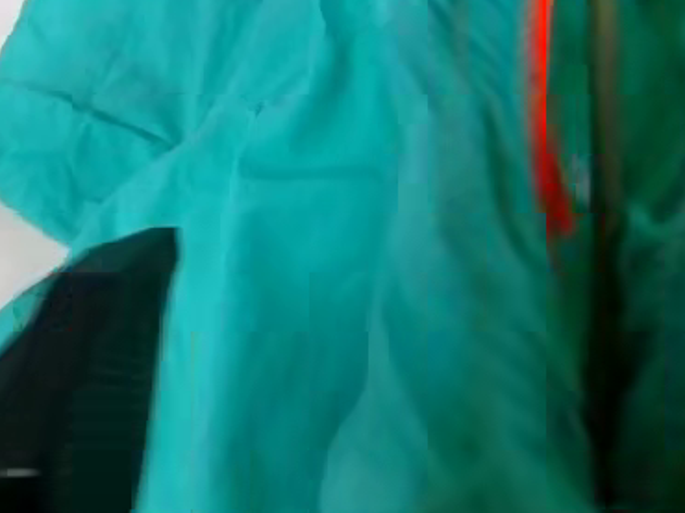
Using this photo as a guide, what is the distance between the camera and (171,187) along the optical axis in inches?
7.57

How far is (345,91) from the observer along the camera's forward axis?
0.148 meters

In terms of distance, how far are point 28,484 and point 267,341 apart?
0.254ft

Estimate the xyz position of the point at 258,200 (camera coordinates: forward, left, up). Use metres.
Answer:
(0.147, 0.017, 0.011)

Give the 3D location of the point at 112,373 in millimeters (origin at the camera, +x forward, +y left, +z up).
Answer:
(72, 23, -11)

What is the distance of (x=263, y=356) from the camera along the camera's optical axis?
13.8 centimetres

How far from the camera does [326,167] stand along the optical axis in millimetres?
148

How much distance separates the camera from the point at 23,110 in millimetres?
220

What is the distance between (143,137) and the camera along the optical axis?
0.721 ft

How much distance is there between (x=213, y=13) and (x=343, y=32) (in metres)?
0.084

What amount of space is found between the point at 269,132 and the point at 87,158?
93 millimetres

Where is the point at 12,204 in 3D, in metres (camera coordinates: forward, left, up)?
(0.220, 0.102, 0.016)

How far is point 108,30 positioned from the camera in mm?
226

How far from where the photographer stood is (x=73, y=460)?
0.215 feet

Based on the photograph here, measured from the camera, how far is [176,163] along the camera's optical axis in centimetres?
19.3
